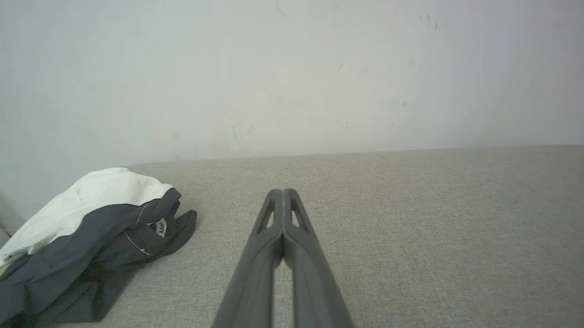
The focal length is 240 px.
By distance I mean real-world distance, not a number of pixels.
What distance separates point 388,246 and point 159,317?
0.23 meters

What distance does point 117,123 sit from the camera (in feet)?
1.82

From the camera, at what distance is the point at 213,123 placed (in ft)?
1.85

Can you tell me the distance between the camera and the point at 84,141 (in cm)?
57.6

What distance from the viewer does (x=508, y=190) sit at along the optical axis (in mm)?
329

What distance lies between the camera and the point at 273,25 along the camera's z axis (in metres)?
0.45

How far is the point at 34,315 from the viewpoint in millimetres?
198

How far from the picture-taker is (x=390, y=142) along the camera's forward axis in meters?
0.61

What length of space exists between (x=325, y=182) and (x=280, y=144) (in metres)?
0.26

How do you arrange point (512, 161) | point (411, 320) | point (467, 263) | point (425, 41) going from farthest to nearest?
point (425, 41), point (512, 161), point (467, 263), point (411, 320)

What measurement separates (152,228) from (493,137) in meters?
0.77

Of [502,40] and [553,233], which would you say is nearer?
[553,233]

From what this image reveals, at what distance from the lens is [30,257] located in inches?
9.82

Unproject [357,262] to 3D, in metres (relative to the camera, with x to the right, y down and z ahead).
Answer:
(0.065, 0.099, 0.242)

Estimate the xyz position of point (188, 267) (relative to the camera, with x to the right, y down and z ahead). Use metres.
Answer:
(-0.107, 0.107, 0.249)

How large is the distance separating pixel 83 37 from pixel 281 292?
0.58 meters

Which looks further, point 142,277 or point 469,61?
point 469,61

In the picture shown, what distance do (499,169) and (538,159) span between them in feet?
0.32

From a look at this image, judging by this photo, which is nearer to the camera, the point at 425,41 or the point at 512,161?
the point at 512,161

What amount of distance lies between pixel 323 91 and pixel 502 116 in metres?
0.45

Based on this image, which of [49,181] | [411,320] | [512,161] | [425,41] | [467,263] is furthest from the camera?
[49,181]

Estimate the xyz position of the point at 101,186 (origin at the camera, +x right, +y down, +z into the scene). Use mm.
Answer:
(-234, 28, 291)

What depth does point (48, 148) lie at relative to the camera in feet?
1.91
